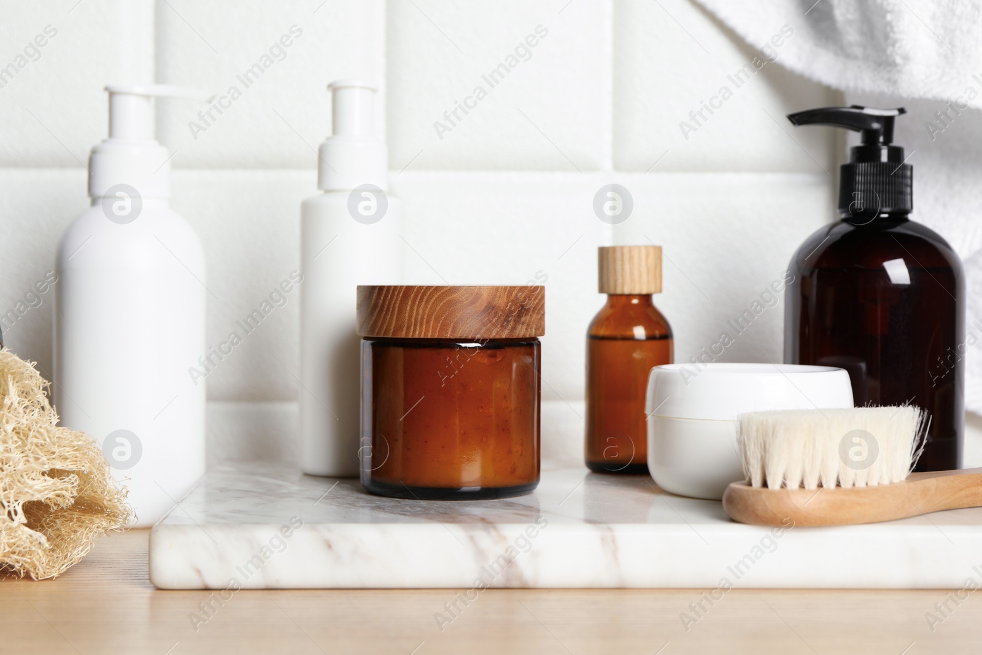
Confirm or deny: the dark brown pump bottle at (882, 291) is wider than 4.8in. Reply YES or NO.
NO
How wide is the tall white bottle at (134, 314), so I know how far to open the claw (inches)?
I'd say 2.4in.
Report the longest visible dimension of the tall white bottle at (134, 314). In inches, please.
7.0in.
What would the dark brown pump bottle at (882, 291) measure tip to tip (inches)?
Best guess, 6.2in.
